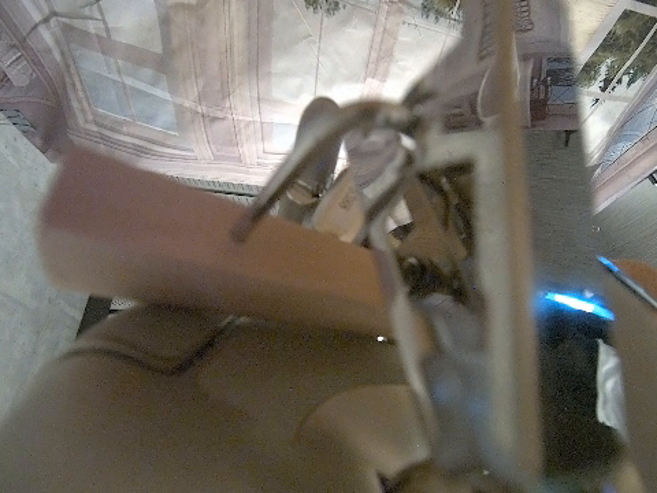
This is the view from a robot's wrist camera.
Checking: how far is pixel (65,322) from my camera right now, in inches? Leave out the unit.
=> 46.2
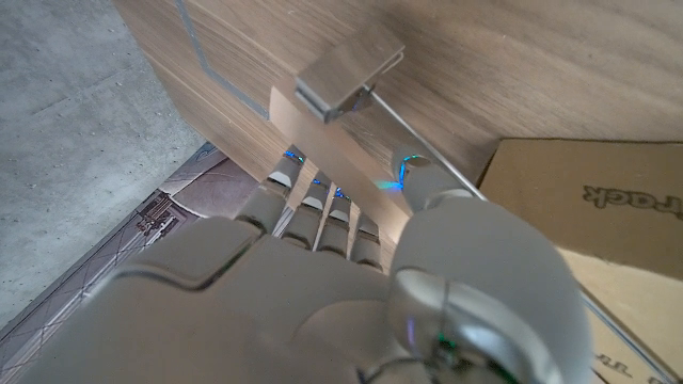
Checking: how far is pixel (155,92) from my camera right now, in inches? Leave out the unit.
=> 19.8
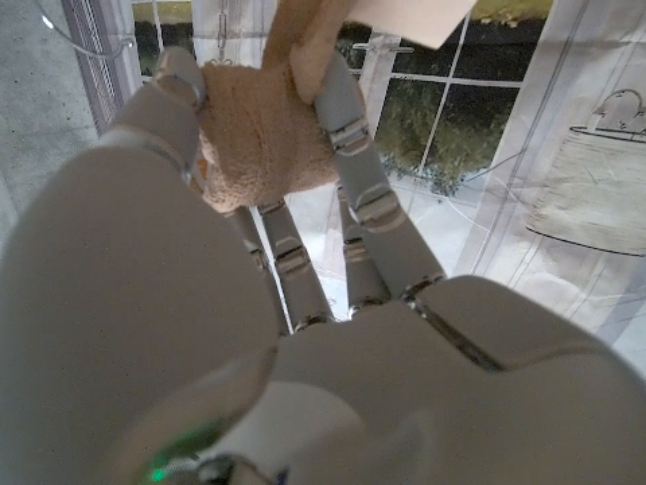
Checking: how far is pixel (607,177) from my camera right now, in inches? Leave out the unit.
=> 14.8
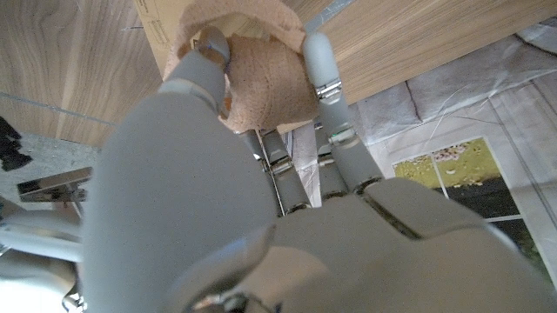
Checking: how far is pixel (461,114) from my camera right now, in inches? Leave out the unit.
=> 14.3
